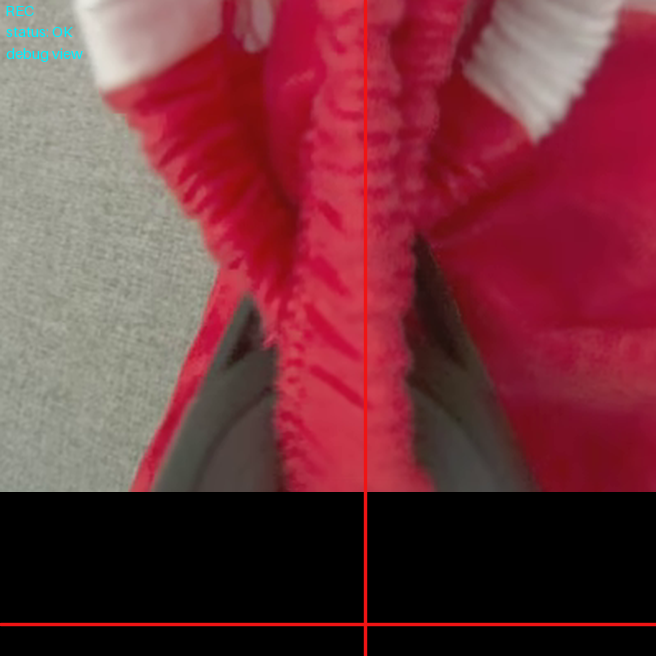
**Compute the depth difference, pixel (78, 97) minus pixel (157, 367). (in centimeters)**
3.3 cm.

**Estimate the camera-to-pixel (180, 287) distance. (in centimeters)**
20.0 cm.

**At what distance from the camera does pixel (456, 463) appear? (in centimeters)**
7.0 cm.

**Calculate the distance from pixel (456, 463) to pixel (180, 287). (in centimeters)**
13.9 cm.

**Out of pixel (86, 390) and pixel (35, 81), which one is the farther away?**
Pixel (35, 81).

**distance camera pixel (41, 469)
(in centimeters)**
21.9 cm.

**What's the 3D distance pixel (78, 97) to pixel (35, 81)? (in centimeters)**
2.4 cm.

